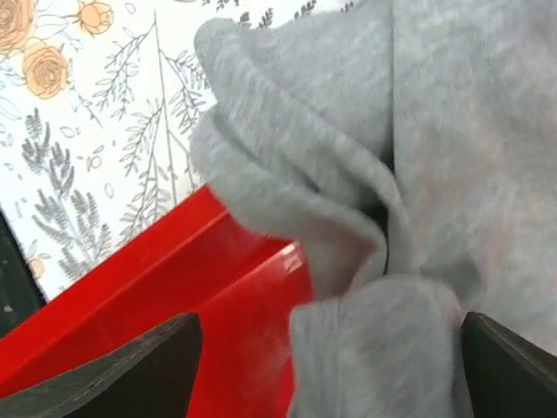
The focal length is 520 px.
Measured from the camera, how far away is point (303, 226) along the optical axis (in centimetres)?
16.1

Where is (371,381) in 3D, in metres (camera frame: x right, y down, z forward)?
(0.024, 0.045, 0.132)

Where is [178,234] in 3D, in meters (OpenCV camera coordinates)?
(-0.032, 0.009, 0.174)

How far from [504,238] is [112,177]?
7.63 inches

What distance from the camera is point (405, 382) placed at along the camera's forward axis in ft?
0.428

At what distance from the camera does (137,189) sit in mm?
272

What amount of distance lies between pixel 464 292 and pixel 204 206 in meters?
0.089

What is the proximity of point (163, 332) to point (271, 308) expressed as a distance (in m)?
0.119

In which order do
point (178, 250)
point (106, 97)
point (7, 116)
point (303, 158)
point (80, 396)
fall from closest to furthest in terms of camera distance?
point (80, 396) → point (303, 158) → point (178, 250) → point (106, 97) → point (7, 116)

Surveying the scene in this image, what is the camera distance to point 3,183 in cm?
29.9

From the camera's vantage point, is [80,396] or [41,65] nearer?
[80,396]

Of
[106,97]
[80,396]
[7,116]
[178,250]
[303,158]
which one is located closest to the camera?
[80,396]

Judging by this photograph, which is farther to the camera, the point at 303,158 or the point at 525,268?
the point at 525,268

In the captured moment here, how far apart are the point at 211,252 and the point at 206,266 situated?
0.51 inches

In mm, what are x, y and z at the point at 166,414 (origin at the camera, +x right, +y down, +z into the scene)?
(-26, 47, 118)

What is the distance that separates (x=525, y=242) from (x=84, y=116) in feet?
0.733

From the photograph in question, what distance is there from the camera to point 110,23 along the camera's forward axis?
0.926 feet

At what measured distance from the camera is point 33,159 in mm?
293

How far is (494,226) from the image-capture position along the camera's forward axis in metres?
0.171

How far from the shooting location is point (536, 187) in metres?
0.175

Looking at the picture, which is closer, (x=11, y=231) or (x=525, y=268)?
(x=525, y=268)

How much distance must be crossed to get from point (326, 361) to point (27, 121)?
0.764ft

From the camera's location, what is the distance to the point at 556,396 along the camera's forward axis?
7.9 cm
